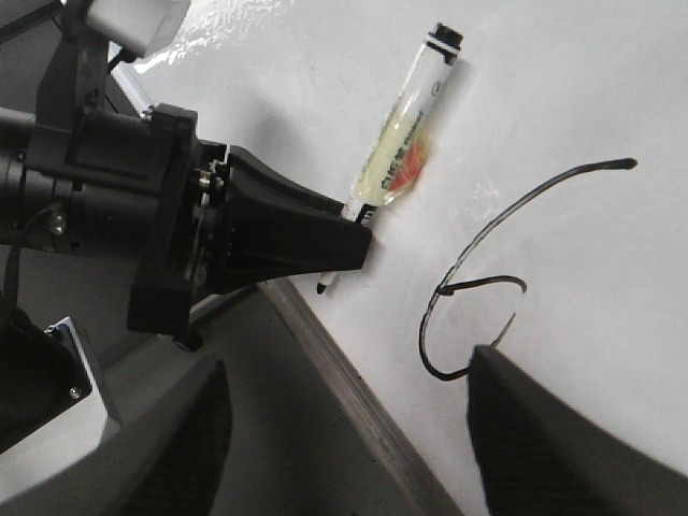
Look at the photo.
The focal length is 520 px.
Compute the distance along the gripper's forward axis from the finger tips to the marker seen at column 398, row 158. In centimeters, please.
It's 14.1 cm.
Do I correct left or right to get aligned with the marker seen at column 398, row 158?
Going by the photo, right.
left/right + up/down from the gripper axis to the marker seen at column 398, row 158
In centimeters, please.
It's 2.4 cm to the right and 2.4 cm up in the gripper's frame.
